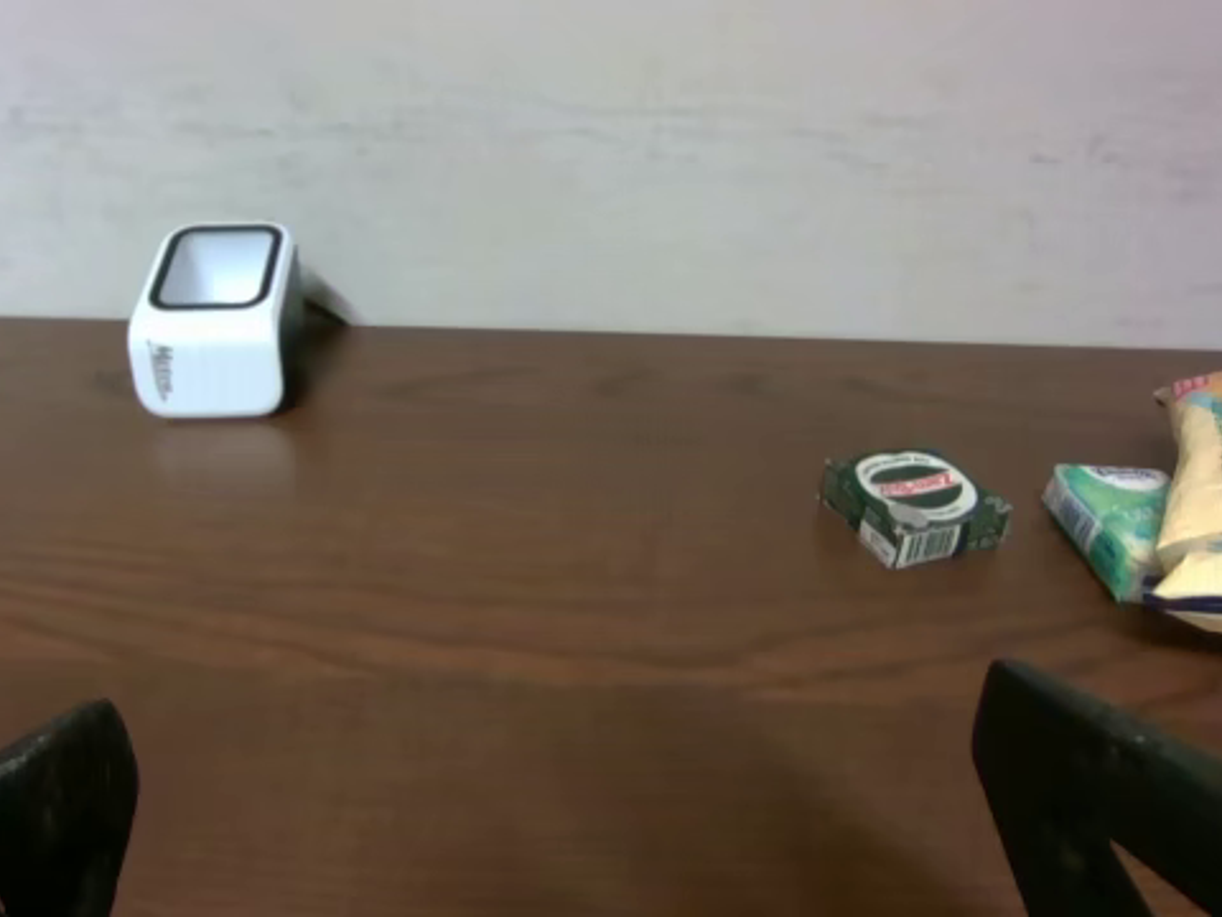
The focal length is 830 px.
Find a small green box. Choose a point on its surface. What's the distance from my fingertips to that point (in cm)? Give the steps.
Where the fingertips would meet: at (530, 759), depth ≈ 9.5 cm
Small green box: at (910, 500), depth ≈ 38.4 cm
Forward = object depth - fingertip depth = 38.4 - 9.5 = 28.9 cm
Right of the fingertips ≈ 17.7 cm
Down from the fingertips ≈ -1.4 cm
Total distance = √(forward² + right² + down²) = √(28.9² + 17.7² + (-1.4)²) = 33.9 cm
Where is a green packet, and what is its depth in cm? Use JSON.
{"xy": [1108, 500], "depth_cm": 37.8}
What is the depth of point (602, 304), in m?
0.595
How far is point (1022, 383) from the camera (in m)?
0.542
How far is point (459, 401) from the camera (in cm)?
52.0
